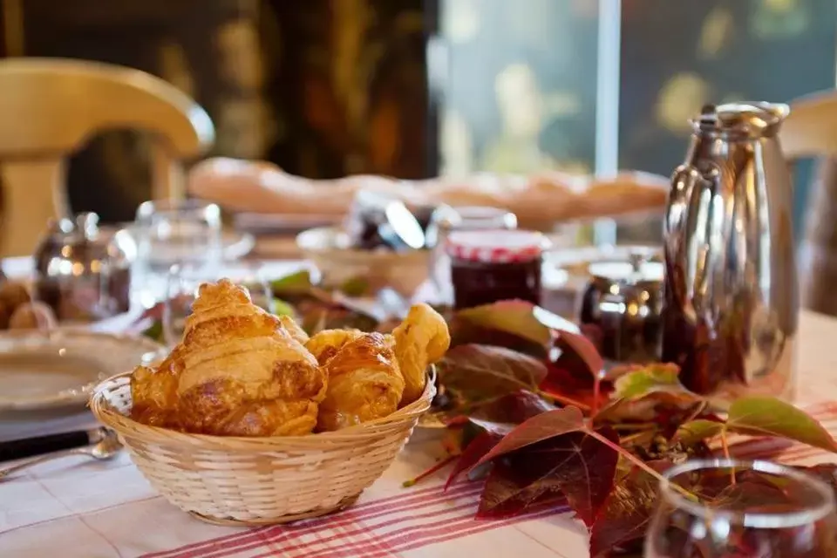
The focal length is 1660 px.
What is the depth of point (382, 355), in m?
1.069
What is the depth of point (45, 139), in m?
2.267
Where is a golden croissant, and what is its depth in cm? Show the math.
Position in the image: (232, 373)
Opposite edges: (132, 378), (323, 370)
Span in pixels = sqrt((323 - 132)**2 + (378 - 370)**2) = 191 px
Physical span ~ 11.8 cm
Depth = focal length * physical span / span in pixels = 1660 * 11.8 / 191 = 102.6 cm
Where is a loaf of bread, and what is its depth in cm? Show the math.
Position in the image: (446, 189)
Opposite edges: (188, 186), (663, 196)
Span in pixels = sqrt((663 - 188)**2 + (196 - 186)**2) = 475 px
Physical span ~ 53.9 cm
Depth = focal length * physical span / span in pixels = 1660 * 53.9 / 475 = 188.4 cm
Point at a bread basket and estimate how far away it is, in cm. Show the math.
Position in the image: (257, 461)
Opposite edges: (132, 459), (388, 466)
Span in pixels = sqrt((388 - 132)**2 + (466 - 459)**2) = 256 px
Physical span ~ 16.1 cm
Depth = focal length * physical span / span in pixels = 1660 * 16.1 / 256 = 104.4 cm
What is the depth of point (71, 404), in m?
1.218
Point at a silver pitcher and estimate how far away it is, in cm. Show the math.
Position in the image: (732, 257)
Opposite edges: (727, 401), (732, 105)
Span in pixels = sqrt((732 - 727)**2 + (401 - 105)**2) = 296 px
Physical span ~ 22.3 cm
Depth = focal length * physical span / span in pixels = 1660 * 22.3 / 296 = 125.1 cm
